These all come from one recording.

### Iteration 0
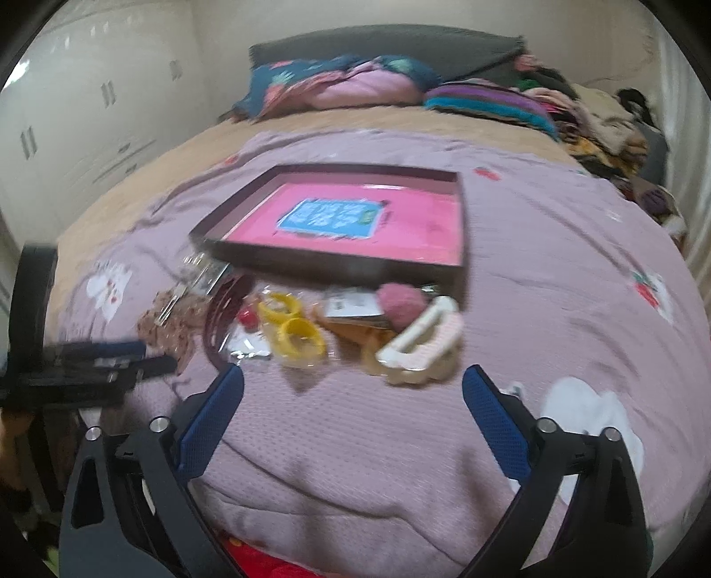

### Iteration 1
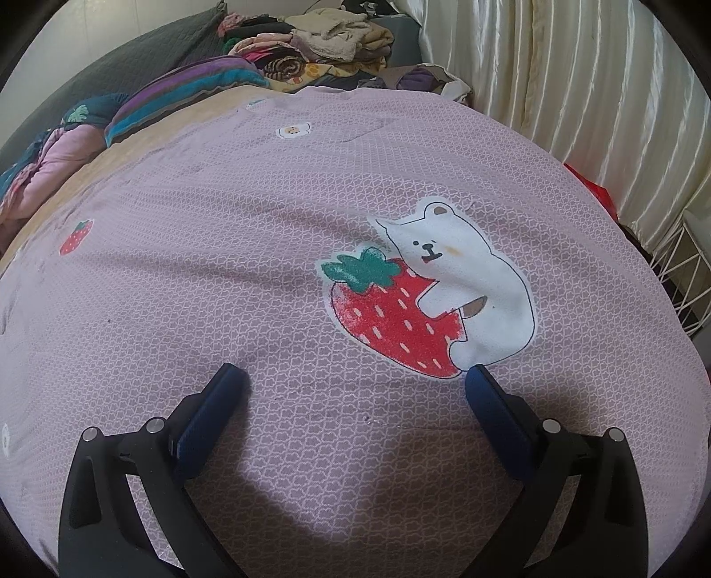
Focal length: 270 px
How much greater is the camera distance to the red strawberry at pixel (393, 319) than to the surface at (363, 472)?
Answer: Roughly 3.2 cm farther from the camera.
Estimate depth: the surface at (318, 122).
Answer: Roughly 22.7 cm.
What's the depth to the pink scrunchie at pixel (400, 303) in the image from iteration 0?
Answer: Its depth is about 20.5 cm.
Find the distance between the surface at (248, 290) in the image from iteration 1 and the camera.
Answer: Approximately 11.3 cm.
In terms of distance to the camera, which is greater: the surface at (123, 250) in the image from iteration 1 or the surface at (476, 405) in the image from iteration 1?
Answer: The surface at (123, 250) in the image from iteration 1.
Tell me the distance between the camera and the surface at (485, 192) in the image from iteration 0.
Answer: 36.9 cm or so.
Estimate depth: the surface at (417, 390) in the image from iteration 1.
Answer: Roughly 8.3 cm from the viewpoint.
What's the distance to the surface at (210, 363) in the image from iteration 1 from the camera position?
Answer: Roughly 9.1 cm.
